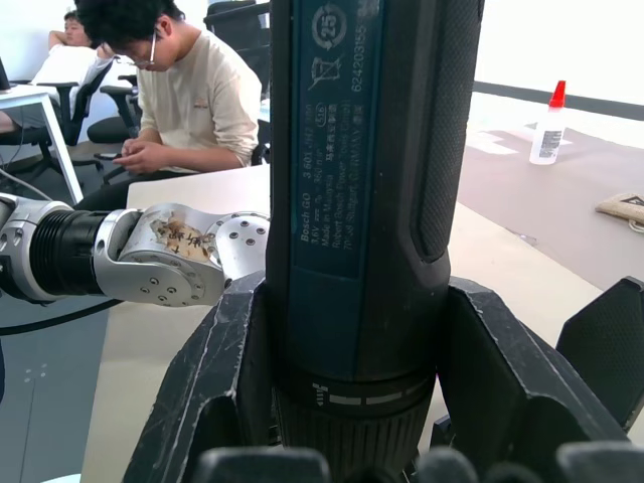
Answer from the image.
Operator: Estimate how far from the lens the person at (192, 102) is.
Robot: 1130 mm
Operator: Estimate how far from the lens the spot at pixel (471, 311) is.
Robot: 72 mm
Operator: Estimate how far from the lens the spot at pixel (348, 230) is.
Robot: 66 mm
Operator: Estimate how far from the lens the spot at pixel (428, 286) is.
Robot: 72 mm
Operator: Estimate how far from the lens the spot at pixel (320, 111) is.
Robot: 62 mm
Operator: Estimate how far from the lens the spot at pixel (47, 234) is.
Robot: 251 mm
